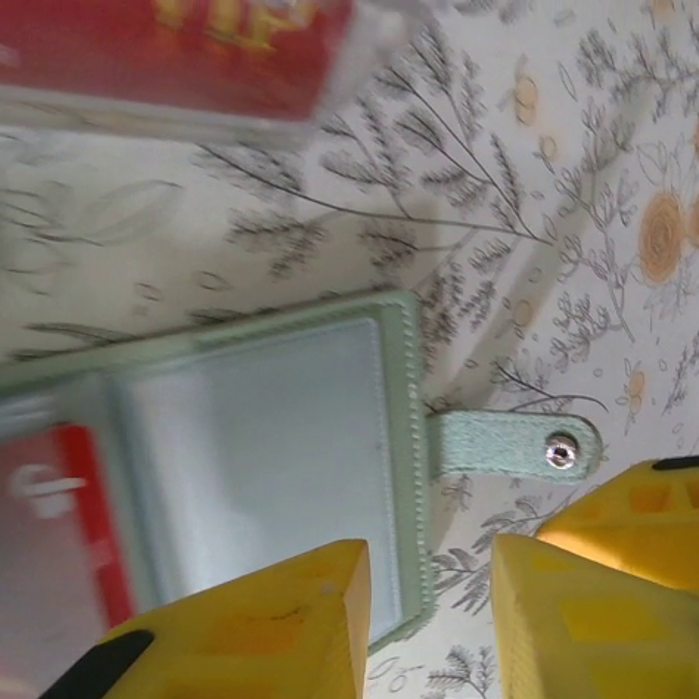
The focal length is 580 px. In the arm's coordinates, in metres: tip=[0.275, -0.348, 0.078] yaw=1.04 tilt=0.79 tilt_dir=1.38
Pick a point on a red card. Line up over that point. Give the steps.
Red card: at (236, 58)
Spot straight below the gripper: (269, 470)
Offset right in the picture ≈ -0.007 m
Offset up in the picture ≈ 0.084 m
Picture right, in the arm's axes = (cos(yaw), sin(yaw)) = (cos(1.04), sin(1.04)) = (0.506, 0.862)
Picture up, in the arm's axes = (-sin(yaw), cos(yaw)) = (-0.862, 0.506)
Move = offset right × picture right + offset up × picture up = -0.007 × (0.506, 0.862) + 0.084 × (-0.862, 0.506) = (-0.076, 0.036) m
Goal = tip + move = (0.275, -0.348) + (-0.076, 0.036) = (0.199, -0.312) m
Distance to move = √((-0.076)² + 0.036²) = 0.084 m
Lined up already (within 0.02 m)? 0.084 ≥ 0.02, so no
